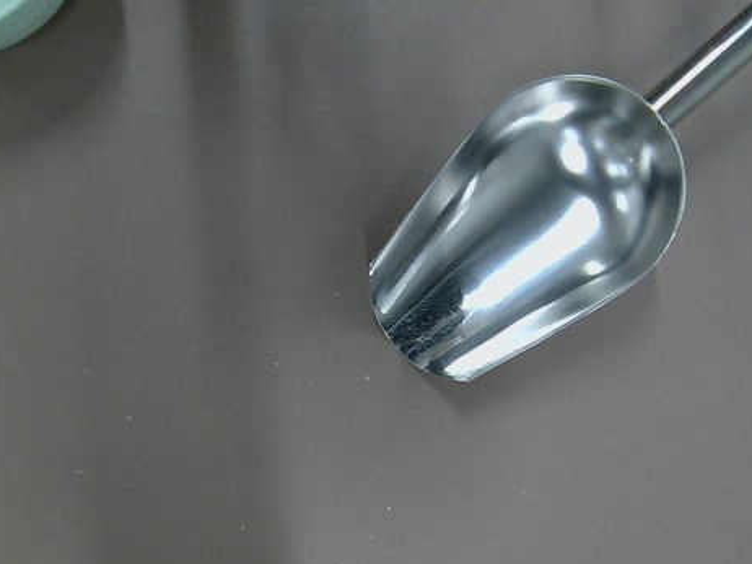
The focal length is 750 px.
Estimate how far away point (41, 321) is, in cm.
35.7
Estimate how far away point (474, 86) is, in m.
0.359
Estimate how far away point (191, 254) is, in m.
0.358
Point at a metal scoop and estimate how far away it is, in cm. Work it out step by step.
Position in the image: (554, 210)
Edge pixels: (517, 92), (672, 235)
Span in pixels = √((672 − 517)² + (235 − 92)²) = 211 px
Physical span ≈ 8.9 cm
Distance = focal length × physical span / span in pixels = 750 × 8.9 / 211 = 31.6 cm
